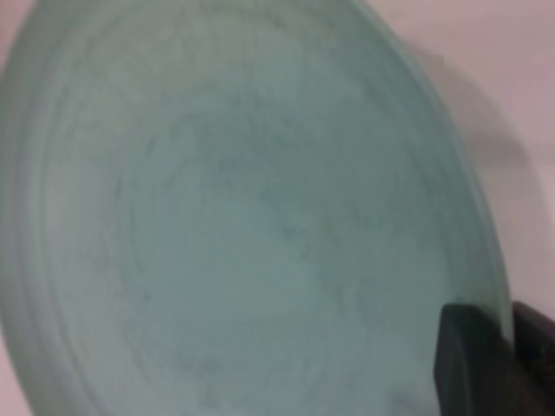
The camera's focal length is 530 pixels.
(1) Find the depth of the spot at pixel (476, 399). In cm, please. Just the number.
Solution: 8.7
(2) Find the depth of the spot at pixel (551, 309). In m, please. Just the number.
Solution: 0.179
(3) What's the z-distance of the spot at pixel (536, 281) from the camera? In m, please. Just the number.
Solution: 0.182
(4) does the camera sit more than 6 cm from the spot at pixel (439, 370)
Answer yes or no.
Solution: yes
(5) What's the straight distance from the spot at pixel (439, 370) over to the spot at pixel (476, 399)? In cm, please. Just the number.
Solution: 2.8
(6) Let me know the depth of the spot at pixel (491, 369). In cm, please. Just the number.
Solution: 9.5
